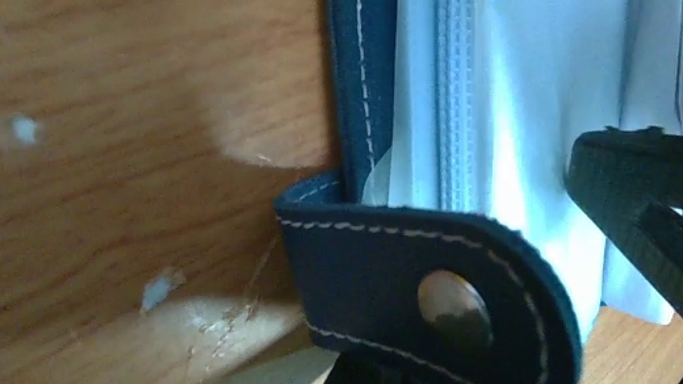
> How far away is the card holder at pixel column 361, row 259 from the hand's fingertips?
3.6 centimeters.
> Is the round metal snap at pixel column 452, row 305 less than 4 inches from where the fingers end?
Yes.
